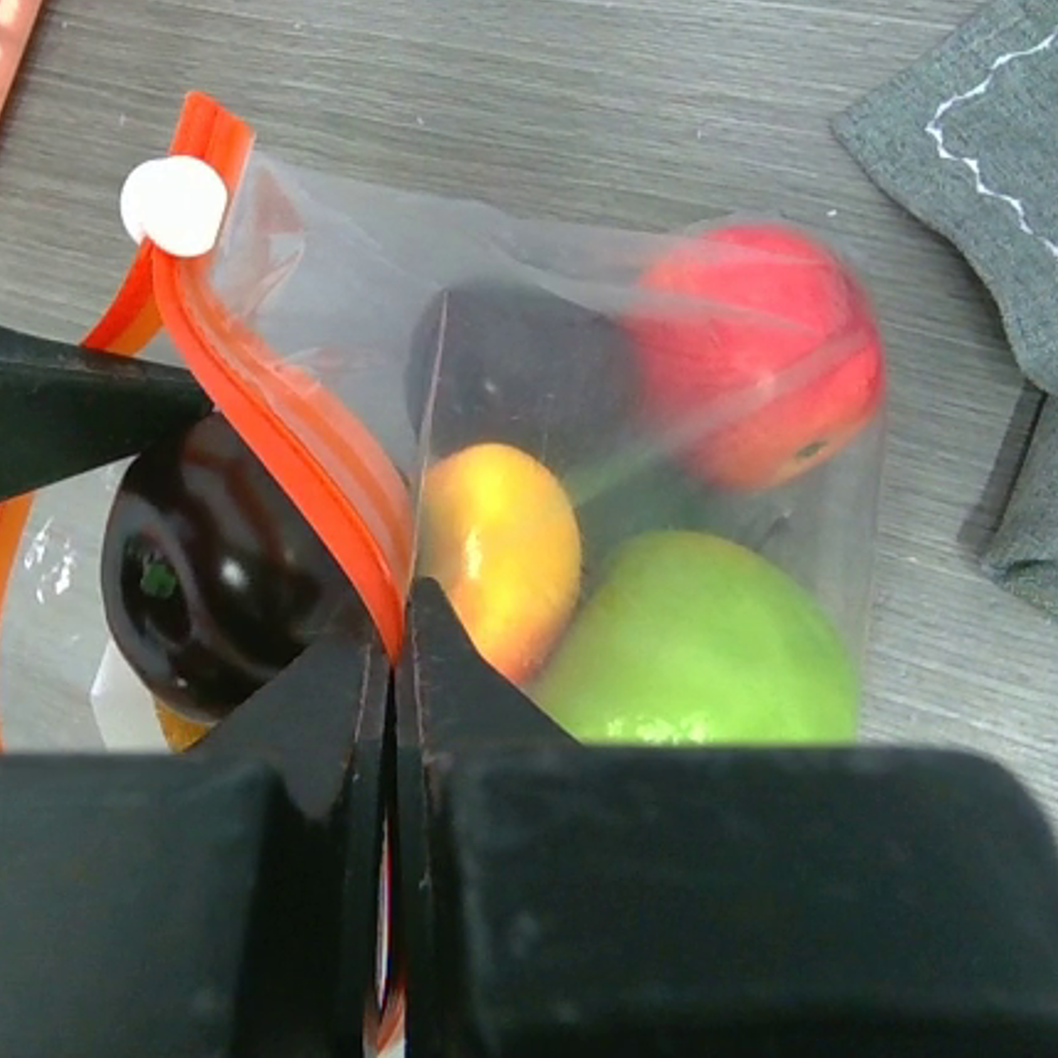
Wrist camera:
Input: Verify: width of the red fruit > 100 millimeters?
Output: no
